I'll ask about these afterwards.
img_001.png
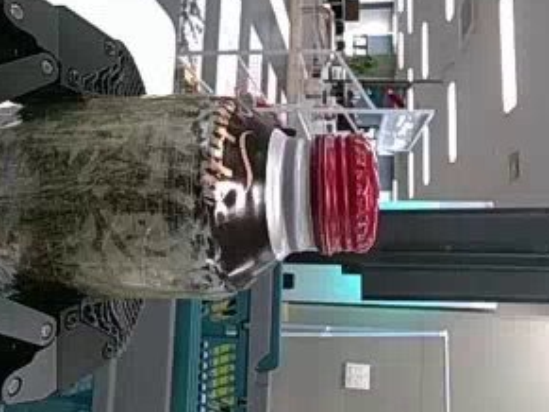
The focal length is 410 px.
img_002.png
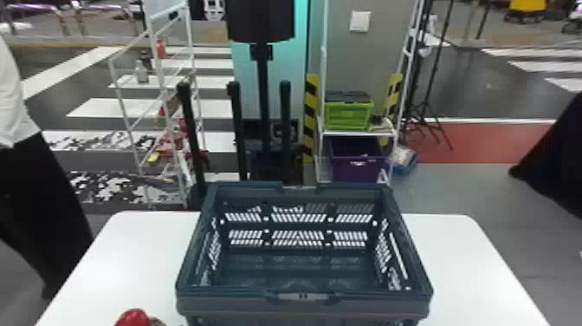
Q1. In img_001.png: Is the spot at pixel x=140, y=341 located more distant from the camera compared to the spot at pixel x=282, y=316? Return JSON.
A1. {"estimate": false}

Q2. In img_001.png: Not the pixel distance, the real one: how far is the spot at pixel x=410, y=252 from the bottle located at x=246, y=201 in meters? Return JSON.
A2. {"estimate_m": 1.37}

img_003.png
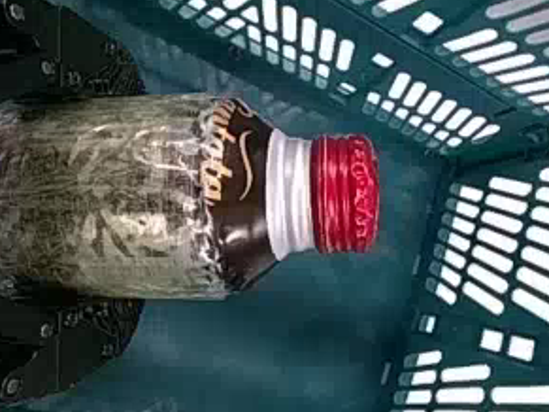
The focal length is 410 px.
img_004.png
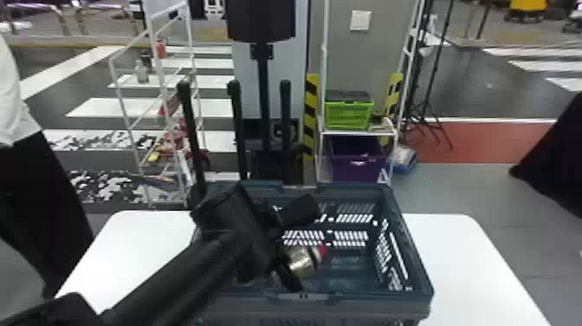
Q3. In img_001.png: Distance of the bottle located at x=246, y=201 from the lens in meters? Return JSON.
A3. {"estimate_m": 0.12}

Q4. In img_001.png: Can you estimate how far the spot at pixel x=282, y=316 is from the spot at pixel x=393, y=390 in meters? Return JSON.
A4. {"estimate_m": 0.68}

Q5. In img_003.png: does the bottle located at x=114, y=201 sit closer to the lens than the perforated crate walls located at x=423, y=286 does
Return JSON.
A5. {"estimate": true}

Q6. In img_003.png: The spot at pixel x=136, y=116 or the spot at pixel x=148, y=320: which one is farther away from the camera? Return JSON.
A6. {"estimate": "spot at pixel x=148, y=320"}

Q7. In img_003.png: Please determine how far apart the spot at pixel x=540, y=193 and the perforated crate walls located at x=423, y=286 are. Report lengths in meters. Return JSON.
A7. {"estimate_m": 0.11}

